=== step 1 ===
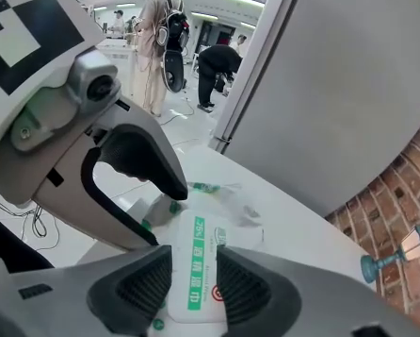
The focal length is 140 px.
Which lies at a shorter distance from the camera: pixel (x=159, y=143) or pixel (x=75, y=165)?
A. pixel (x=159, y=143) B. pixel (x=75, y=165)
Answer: B
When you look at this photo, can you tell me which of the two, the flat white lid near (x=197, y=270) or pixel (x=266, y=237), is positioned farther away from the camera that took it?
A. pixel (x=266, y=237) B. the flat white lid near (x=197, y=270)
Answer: A
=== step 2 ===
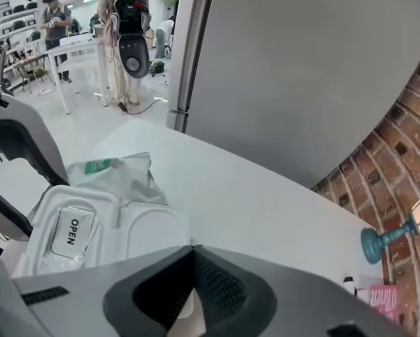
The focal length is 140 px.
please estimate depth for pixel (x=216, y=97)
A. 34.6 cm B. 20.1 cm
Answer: A
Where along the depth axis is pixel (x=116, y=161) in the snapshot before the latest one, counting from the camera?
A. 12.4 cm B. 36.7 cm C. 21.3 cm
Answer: A
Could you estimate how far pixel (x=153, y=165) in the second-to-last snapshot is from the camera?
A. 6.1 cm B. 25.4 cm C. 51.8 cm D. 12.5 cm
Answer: D
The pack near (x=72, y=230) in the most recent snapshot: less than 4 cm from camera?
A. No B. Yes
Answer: A
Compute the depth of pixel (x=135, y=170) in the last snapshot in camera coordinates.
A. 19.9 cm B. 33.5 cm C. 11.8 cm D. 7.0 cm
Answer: C
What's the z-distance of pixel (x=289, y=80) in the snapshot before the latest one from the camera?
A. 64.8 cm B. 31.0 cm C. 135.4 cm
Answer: B
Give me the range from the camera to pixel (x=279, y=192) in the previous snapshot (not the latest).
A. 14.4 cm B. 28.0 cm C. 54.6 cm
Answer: B
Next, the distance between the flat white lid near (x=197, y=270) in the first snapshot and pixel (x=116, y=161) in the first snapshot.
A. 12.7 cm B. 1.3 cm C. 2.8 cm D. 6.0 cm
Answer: A
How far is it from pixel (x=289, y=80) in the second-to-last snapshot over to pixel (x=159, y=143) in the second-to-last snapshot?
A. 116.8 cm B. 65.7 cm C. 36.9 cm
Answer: C
